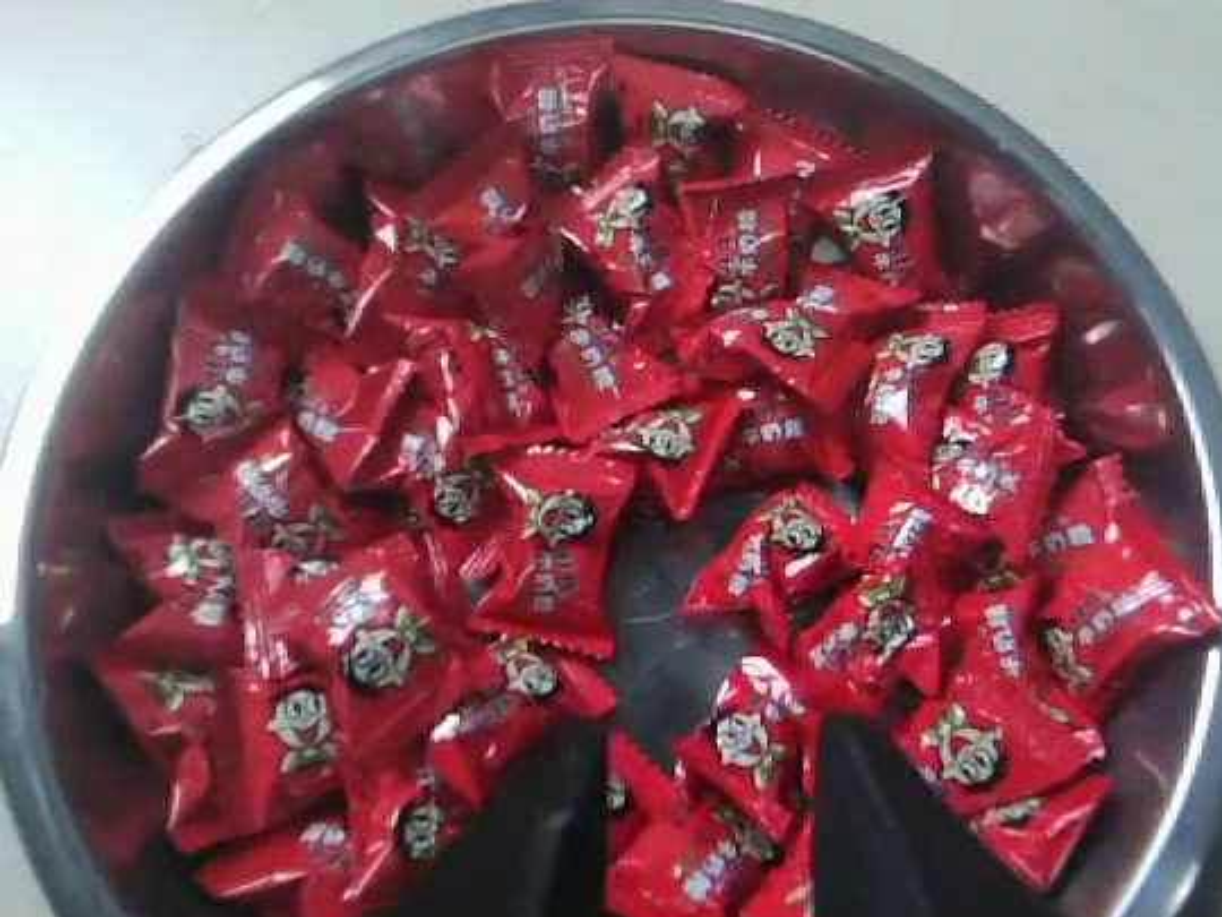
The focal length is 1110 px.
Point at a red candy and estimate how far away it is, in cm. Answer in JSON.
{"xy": [566, 496], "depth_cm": 22.7}
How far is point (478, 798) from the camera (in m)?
0.209
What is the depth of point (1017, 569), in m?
0.228
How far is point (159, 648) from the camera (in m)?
0.213
